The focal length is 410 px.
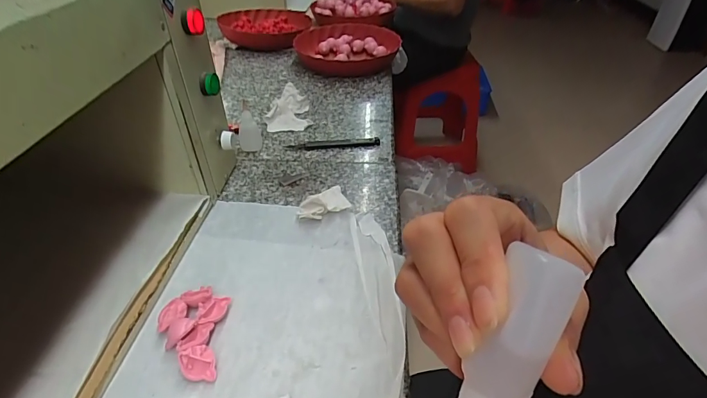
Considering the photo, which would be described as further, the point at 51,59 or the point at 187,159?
the point at 187,159

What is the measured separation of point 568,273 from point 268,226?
1.435ft

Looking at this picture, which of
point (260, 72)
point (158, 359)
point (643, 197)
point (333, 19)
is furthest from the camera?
point (333, 19)

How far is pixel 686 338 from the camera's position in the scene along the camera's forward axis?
0.600ft

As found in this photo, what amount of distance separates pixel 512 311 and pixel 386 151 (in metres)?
0.56

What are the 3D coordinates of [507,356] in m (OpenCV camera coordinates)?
(0.047, 0.048, 0.125)

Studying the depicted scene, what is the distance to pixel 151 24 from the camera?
1.307 feet

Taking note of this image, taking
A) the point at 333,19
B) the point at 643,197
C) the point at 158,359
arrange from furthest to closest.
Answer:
the point at 333,19 → the point at 158,359 → the point at 643,197

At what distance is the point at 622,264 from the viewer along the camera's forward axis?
0.23 meters

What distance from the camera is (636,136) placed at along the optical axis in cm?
30.2

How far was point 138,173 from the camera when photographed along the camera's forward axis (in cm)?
51.3

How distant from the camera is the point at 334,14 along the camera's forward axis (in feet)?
3.48

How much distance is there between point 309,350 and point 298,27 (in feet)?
2.92

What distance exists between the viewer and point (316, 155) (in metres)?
0.66

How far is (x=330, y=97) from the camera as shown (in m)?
0.83

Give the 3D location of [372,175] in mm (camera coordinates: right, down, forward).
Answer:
(28, -35, 615)

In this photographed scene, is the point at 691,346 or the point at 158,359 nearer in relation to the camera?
the point at 691,346

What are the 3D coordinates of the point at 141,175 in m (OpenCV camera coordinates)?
(-0.267, -0.029, 0.515)

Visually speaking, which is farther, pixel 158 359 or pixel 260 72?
pixel 260 72

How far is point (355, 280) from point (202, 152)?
25.7cm

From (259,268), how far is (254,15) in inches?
33.26

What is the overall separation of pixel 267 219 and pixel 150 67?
222 mm

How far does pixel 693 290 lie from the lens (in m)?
0.19
